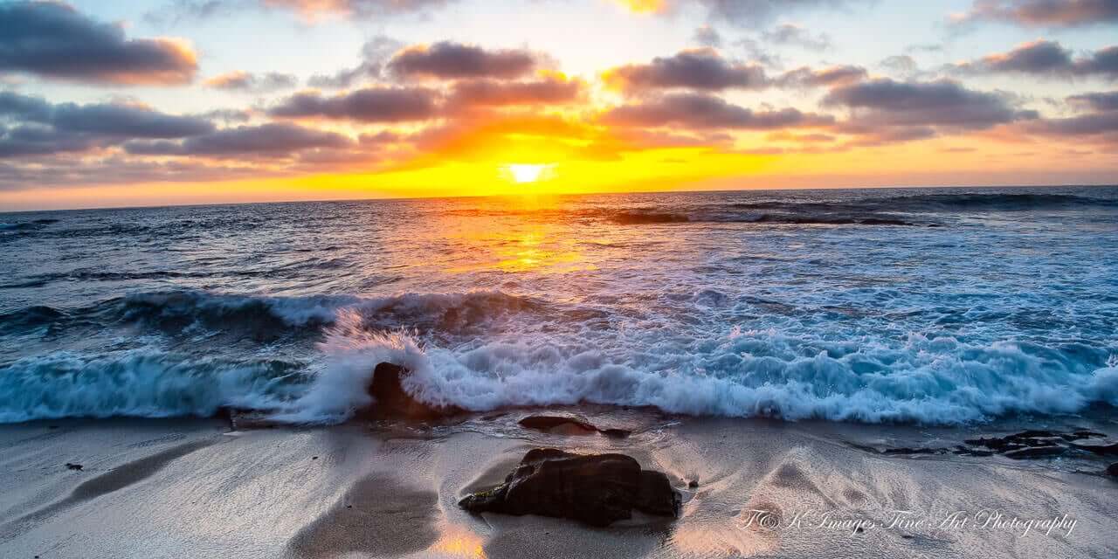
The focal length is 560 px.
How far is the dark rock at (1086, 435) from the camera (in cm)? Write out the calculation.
Opposite edges: (1066, 438), (1106, 435)
Real size ≈ 34.2 cm
Size in pixels = √((1106 - 1066)² + (438 - 435)²) = 40 px
Depth = focal length × real size / size in pixels = 560 × 34.2 / 40 = 478.8 cm
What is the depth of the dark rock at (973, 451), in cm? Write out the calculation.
Opposite edges: (954, 450), (993, 453)
Real size ≈ 31.3 cm
Size in pixels = √((993 - 954)² + (453 - 450)²) = 39 px
Depth = focal length × real size / size in pixels = 560 × 31.3 / 39 = 449.4 cm
